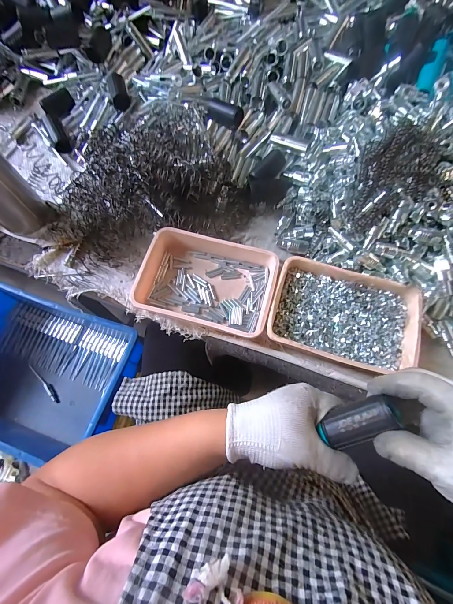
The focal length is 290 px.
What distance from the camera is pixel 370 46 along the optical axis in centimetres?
54.5

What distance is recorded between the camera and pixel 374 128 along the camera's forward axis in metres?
0.489

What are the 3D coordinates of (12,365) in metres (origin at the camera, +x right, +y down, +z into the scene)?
(-0.540, 0.160, 0.734)

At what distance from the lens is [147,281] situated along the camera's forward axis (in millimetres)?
457

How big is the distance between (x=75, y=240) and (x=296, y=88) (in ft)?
1.624

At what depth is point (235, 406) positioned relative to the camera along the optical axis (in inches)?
11.22

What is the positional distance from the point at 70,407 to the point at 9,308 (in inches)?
11.76

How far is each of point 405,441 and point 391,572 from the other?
102mm

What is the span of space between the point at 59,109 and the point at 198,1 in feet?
1.230

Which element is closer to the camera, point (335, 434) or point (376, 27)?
point (335, 434)

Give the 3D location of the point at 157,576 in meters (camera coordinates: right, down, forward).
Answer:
(-0.042, 0.168, 0.178)

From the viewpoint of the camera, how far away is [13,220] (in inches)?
19.19

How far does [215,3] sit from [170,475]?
3.104ft

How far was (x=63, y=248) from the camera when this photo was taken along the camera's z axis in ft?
1.604

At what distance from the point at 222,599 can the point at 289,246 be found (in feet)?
1.377

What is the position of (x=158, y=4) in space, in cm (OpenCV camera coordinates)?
(-14.3, -62.3, 60.8)

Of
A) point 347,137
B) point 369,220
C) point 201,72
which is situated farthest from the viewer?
point 201,72

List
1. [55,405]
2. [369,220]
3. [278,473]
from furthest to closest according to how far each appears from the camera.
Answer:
1. [55,405]
2. [369,220]
3. [278,473]

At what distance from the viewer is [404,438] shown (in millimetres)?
229

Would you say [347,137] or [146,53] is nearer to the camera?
[347,137]

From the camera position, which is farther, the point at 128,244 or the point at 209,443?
the point at 128,244

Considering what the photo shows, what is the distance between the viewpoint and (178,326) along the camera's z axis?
0.448 m

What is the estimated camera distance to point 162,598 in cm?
16.8
